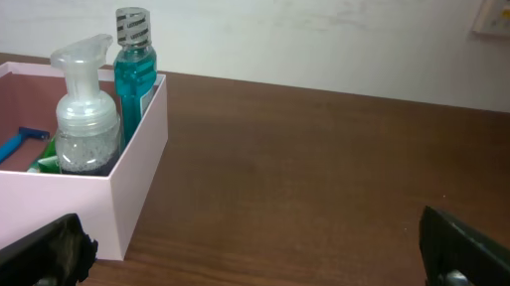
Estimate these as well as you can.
Input: Gripper aimed at the bottle located at (87,133), within 2 inches? (yes/no)
Output: no
Input: How far do I need to slide sideways to line up with the blue toothbrush? Answer in inches.
Output: 10.6 left
Input: Question for the scene: gripper goes 5 inches ahead in its facing direction — is the blue toothbrush still beyond it? (yes/no)
Output: yes
